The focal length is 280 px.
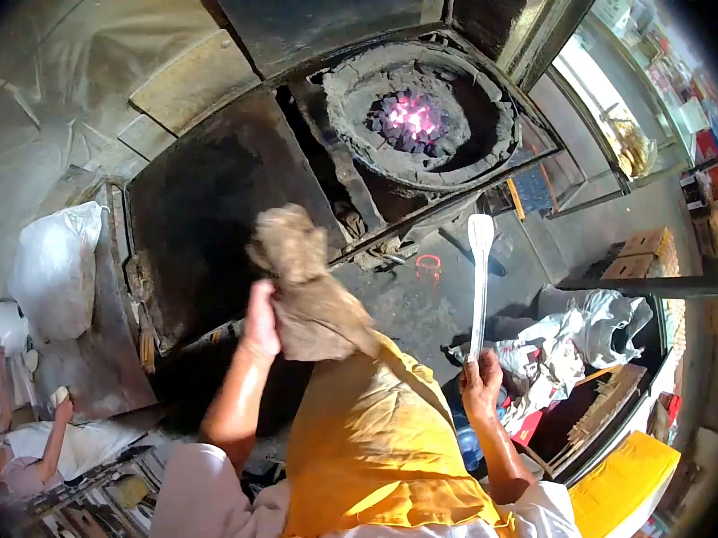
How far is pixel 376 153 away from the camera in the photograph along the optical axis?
2.069 feet

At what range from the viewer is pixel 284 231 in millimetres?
359

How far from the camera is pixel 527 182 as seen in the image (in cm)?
100.2

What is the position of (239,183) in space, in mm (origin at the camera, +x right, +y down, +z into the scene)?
(-306, -225, 641)

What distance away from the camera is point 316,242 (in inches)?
15.76

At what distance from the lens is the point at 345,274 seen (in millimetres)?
1317

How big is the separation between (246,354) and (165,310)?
0.448 m

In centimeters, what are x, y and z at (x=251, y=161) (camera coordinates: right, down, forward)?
(-27.5, -28.2, 64.0)

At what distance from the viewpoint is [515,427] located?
2.924 ft

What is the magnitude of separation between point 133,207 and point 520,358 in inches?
58.56

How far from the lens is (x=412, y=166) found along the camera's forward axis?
2.237 ft

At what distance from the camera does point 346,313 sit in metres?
0.377

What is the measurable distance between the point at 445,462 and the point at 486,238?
359 millimetres

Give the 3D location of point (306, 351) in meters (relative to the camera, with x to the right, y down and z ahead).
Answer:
(-0.077, 0.123, 0.394)

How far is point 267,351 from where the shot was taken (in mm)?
384

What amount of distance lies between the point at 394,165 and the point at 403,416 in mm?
553

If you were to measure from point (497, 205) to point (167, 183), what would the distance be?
1433mm
